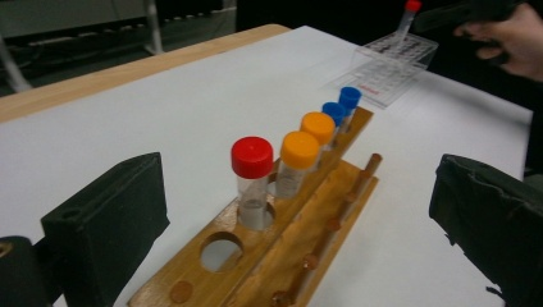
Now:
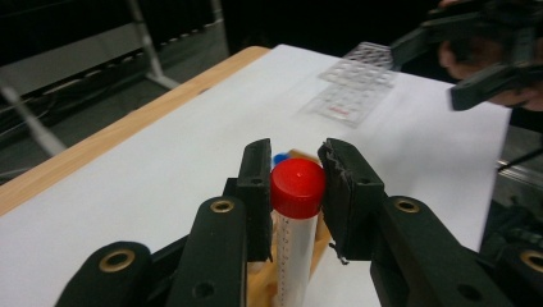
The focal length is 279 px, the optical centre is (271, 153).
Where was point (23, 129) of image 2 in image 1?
[2, 76]
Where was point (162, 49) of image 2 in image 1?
[164, 25]
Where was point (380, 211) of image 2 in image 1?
on the gripper
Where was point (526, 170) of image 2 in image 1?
hidden
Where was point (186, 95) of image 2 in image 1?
[205, 52]
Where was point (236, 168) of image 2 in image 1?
[262, 123]
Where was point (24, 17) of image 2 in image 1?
out of view
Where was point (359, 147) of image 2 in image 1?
[390, 126]
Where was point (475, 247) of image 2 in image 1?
hidden
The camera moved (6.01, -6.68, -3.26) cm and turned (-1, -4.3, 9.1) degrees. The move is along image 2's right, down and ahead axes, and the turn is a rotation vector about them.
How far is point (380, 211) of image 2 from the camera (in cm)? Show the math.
Match in image 1: it moves with the camera, so can't triangulate
Depth ≈ 7.1 cm
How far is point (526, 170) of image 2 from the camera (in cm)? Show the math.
Match in image 1: hidden, so can't triangulate
Depth ≈ 119.4 cm
